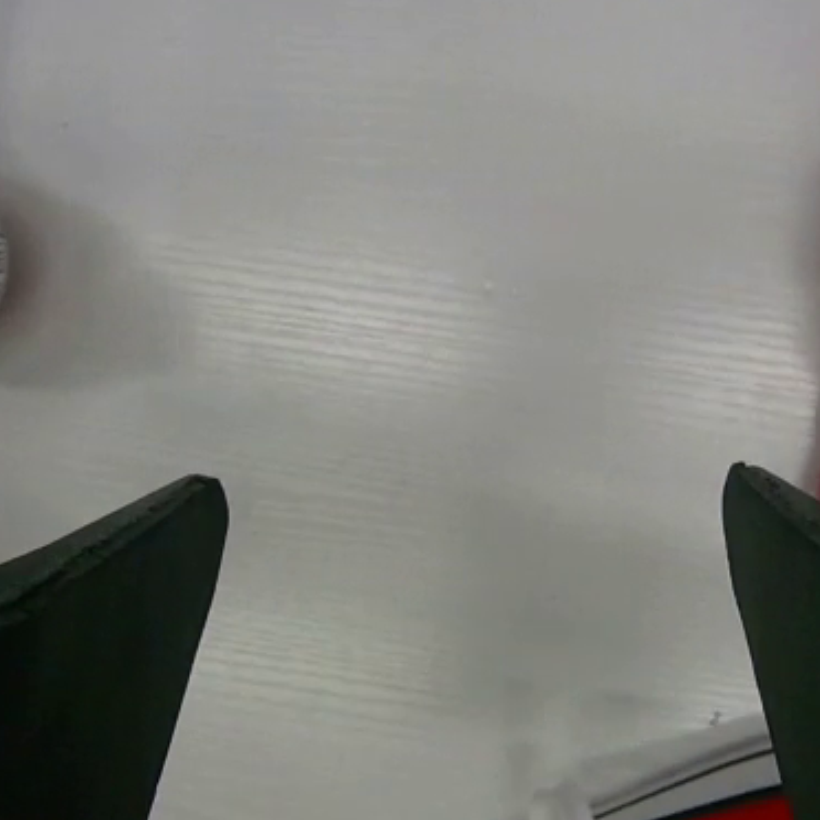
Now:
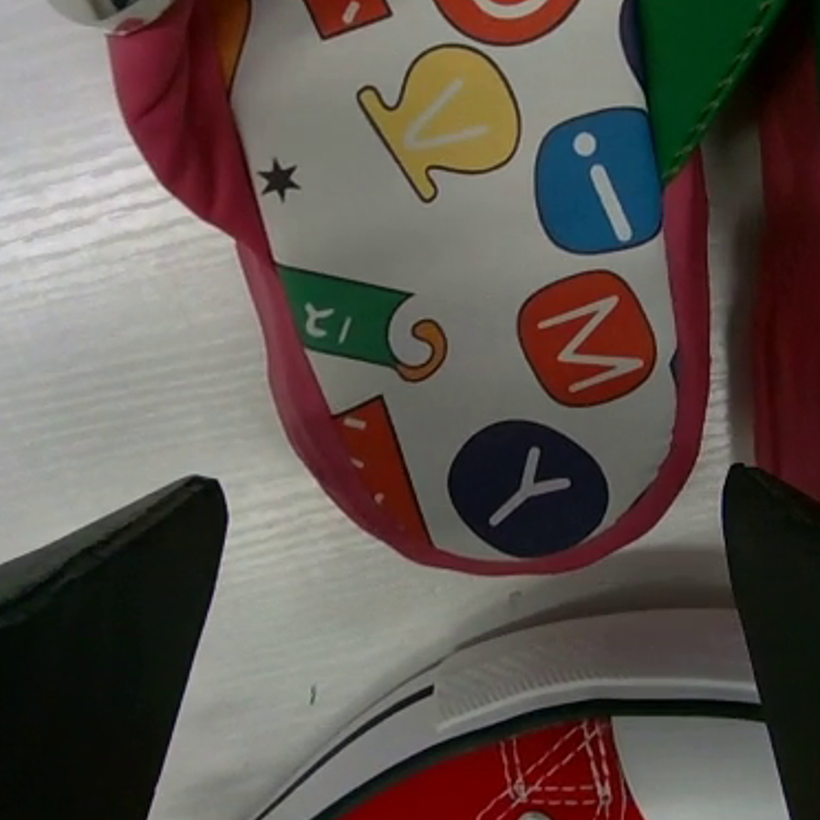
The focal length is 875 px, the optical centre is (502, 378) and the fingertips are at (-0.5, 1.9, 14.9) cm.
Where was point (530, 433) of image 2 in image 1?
out of view
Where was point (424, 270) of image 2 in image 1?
out of view
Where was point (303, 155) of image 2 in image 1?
out of view
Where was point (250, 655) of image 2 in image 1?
[685, 676]
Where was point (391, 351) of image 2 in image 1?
out of view
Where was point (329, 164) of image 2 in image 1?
out of view
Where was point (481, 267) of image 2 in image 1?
out of view
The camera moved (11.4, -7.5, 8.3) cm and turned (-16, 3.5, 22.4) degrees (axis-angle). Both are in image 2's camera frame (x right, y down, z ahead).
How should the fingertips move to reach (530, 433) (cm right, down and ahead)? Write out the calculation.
Same point in image 1: out of view, so can't triangulate
Depth by eye: about 14.8 cm
Right of the camera = (x - centre x) * depth / focal length = (530 - 502) * 14.8 / 875 = 0.5 cm
Down from the camera = (y - centre y) * depth / focal length = (433 - 378) * 14.8 / 875 = 0.9 cm
Offset = (right, down, depth) - fingertips = (0.5, 0.9, 14.8) - (-0.5, 1.9, 14.9) = (1.0, -1.0, -0.1) cm
Between the fingers? maybe
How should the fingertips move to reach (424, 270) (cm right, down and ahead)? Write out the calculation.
Same point in image 1: out of view, so can't triangulate
Depth by eye: about 14.1 cm
Right of the camera = (x - centre x) * depth / focal length = (424 - 502) * 14.1 / 875 = -1.3 cm
Down from the camera = (y - centre y) * depth / focal length = (270 - 378) * 14.1 / 875 = -1.7 cm
Offset = (right, down, depth) - fingertips = (-1.3, -1.7, 14.1) - (-0.5, 1.9, 14.9) = (-0.8, -3.6, -0.8) cm
Between the fingers? no
